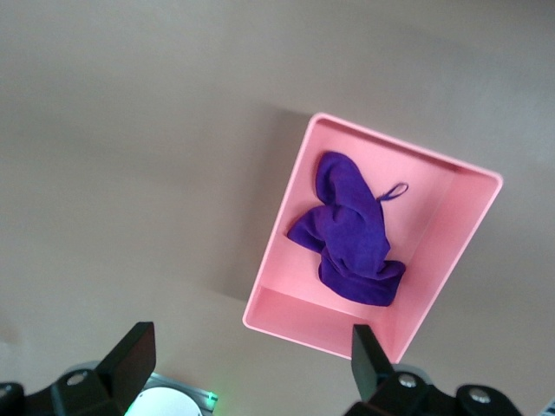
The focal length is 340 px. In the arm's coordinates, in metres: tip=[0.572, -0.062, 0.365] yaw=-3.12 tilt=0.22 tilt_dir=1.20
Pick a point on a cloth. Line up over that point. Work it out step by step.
Cloth: pixel (343, 229)
Where the gripper would land: (287, 189)
Error right in the picture ≈ 0.078 m
Error up in the picture ≈ -0.070 m
Picture right, in the arm's axes = (cos(yaw), sin(yaw)) = (cos(-3.12), sin(-3.12)) = (-1.000, -0.022)
Picture up, in the arm's axes = (-sin(yaw), cos(yaw)) = (0.022, -1.000)
Move = error right × picture right + error up × picture up = 0.078 × (-1.000, -0.022) + (-0.070) × (0.022, -1.000) = (-0.080, 0.068) m
Goal = tip + move = (0.572, -0.062) + (-0.080, 0.068) = (0.492, 0.006) m
Distance to move = √((-0.080)² + 0.068²) = 0.105 m
Lined up to begin with (within 0.02 m)? 0.105 ≥ 0.02, so no
